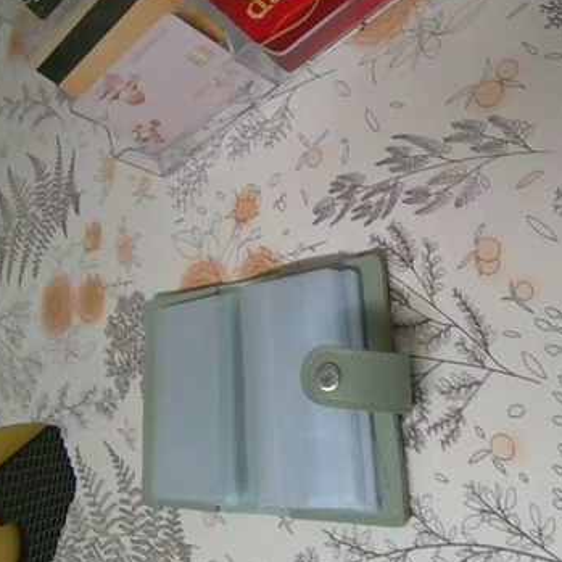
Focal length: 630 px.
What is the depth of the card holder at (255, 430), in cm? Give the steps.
Physical size ≈ 10.0 cm
Opposite edges: (275, 512), (279, 276)
Size in the image = √((279 − 275)² + (512 − 276)²) = 236 px
Depth = focal length × physical size / size in the image = 630 × 10.0 / 236 = 26.7 cm
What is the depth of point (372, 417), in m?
0.247
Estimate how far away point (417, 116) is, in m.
0.260
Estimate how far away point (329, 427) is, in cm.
25.2
